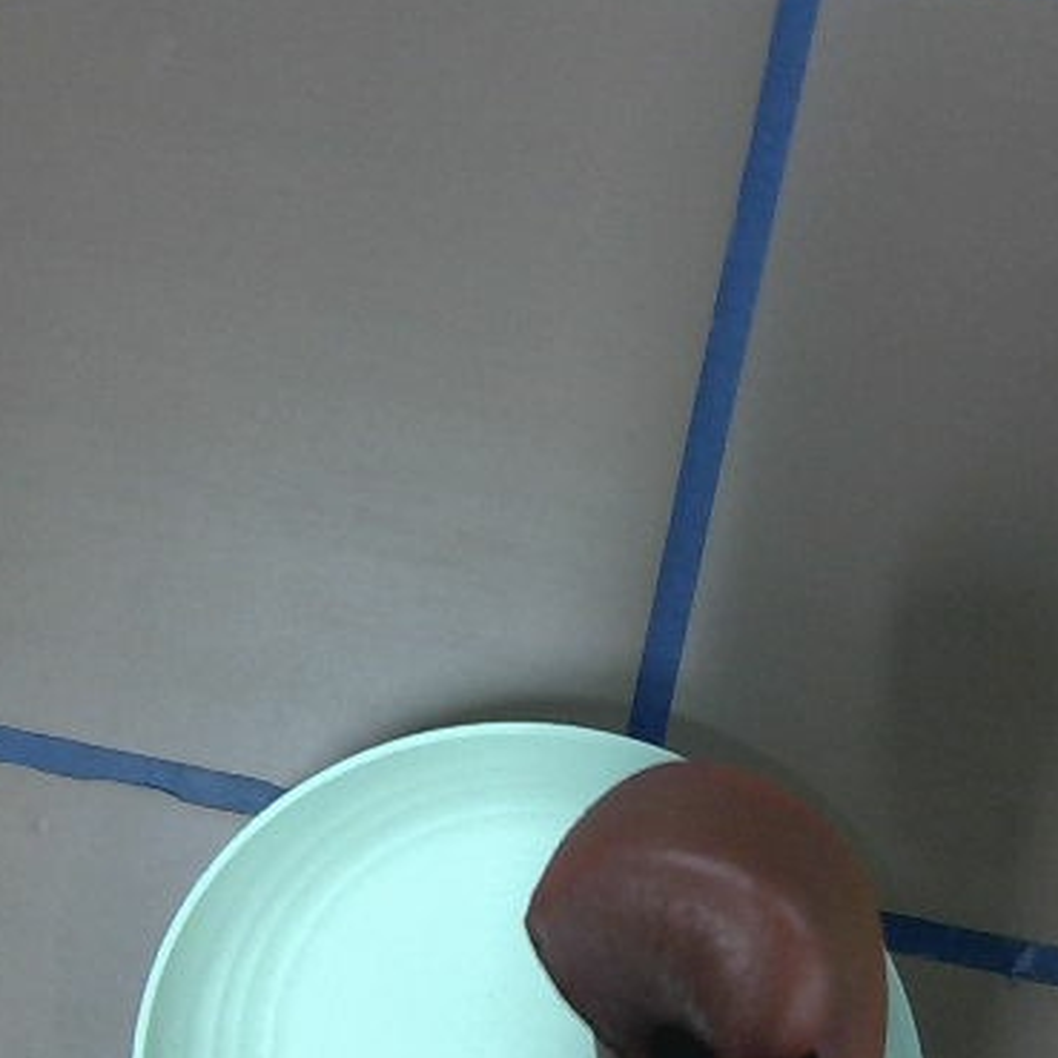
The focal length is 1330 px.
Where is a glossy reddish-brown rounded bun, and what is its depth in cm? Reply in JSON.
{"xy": [701, 904], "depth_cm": 16.4}
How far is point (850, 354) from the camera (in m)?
0.342
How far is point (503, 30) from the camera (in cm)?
33.9
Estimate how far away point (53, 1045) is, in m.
0.371
